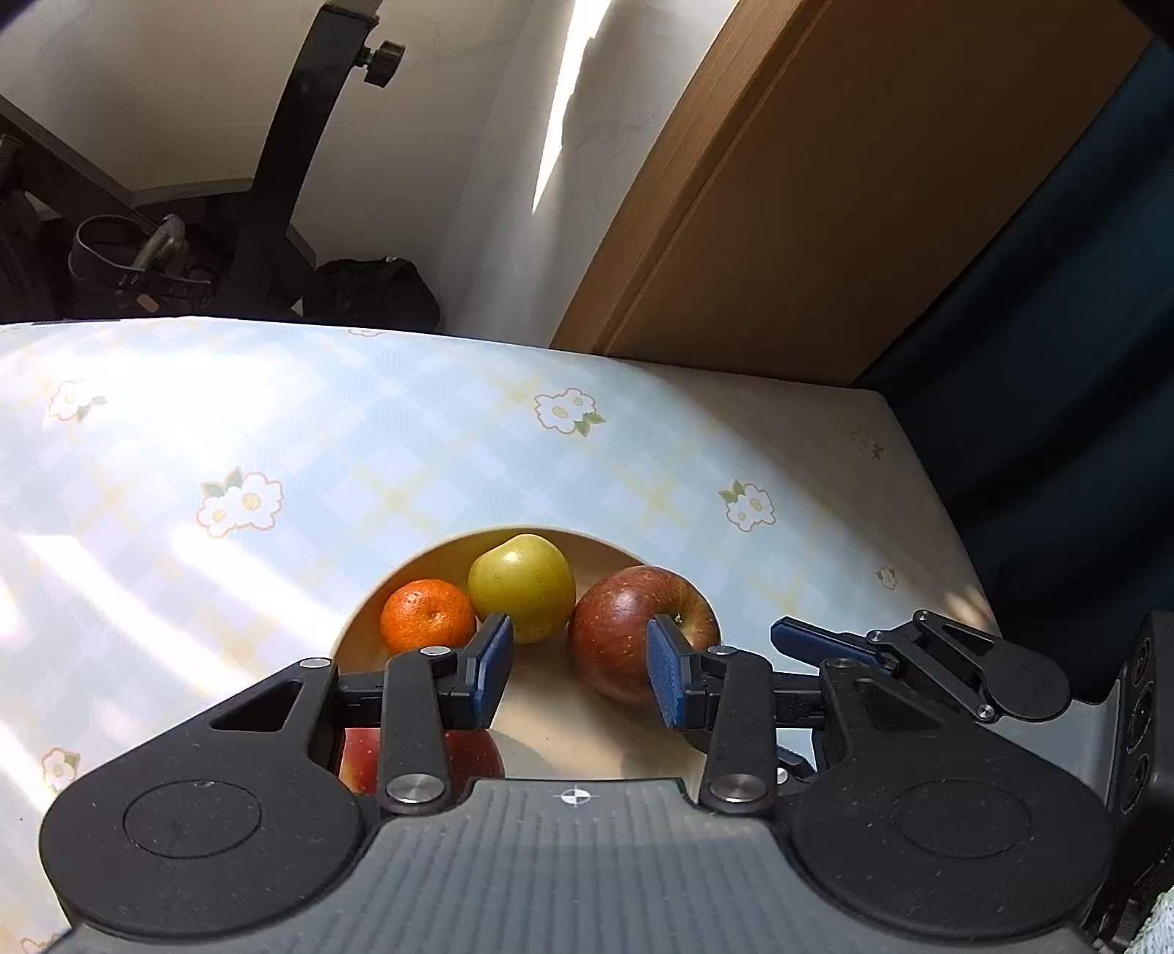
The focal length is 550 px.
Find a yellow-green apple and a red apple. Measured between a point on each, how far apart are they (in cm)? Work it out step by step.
Yellow-green apple: pixel (523, 599), depth ≈ 21.5 cm
Red apple: pixel (632, 632), depth ≈ 20.8 cm
Difference in the image plane ≈ 4.4 cm
Depth difference = 21.5 - 20.8 = 0.7 cm
Total distance = sqrt(difference in the image plane^2 + depth difference^2) = sqrt(4.4^2 + 0.7^2) = 4.5 cm
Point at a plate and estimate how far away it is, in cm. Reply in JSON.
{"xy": [544, 727], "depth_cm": 22.5}
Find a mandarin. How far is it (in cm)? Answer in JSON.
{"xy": [428, 615], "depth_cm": 19.9}
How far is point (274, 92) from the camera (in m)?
0.545
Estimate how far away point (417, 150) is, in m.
0.726
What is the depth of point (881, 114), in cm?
24.1
